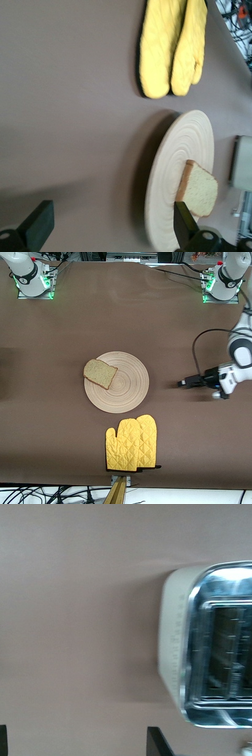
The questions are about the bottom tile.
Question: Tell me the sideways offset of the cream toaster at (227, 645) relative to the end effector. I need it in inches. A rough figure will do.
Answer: Right 8 in

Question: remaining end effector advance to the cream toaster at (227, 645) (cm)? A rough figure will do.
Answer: ~19 cm

